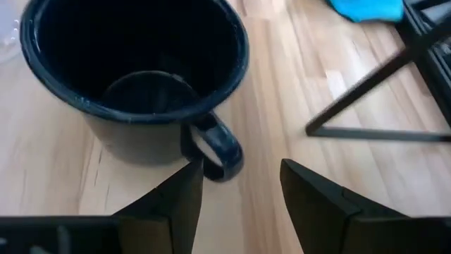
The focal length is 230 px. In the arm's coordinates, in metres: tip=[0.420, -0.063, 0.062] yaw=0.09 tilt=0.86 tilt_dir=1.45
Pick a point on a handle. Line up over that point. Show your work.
Handle: pixel (216, 135)
Going straight down, the gripper lands at: (232, 180)
Gap right in the image ≈ -0.014 m
Gap up in the image ≈ 0.016 m
Image right, in the arm's axes = (cos(yaw), sin(yaw)) = (cos(0.09), sin(0.09)) = (0.996, 0.090)
Image up, in the arm's axes = (-sin(yaw), cos(yaw)) = (-0.090, 0.996)
Move = gap right × image right + gap up × image up = -0.014 × (0.996, 0.090) + 0.016 × (-0.090, 0.996) = (-0.015, 0.015) m
New position = tip + move = (0.420, -0.063) + (-0.015, 0.015) = (0.405, -0.048) m
Length of the move = √((-0.015)² + 0.015²) = 0.021 m
Lined up before the move (within 0.02 m)? 0.021 ≥ 0.02, so no
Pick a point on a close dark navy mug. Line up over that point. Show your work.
Close dark navy mug: pixel (141, 60)
Going straight down, the gripper lands at: (232, 180)
Gap right in the image ≈ -0.067 m
Gap up in the image ≈ 0.100 m
Image right, in the arm's axes = (cos(yaw), sin(yaw)) = (cos(0.09), sin(0.09)) = (0.996, 0.090)
Image up, in the arm's axes = (-sin(yaw), cos(yaw)) = (-0.090, 0.996)
Move = gap right × image right + gap up × image up = -0.067 × (0.996, 0.090) + 0.100 × (-0.090, 0.996) = (-0.076, 0.094) m
New position = tip + move = (0.420, -0.063) + (-0.076, 0.094) = (0.344, 0.031) m
Length of the move = √((-0.076)² + 0.094²) = 0.121 m
Lined up before the move (within 0.02 m)? 0.121 ≥ 0.02, so no
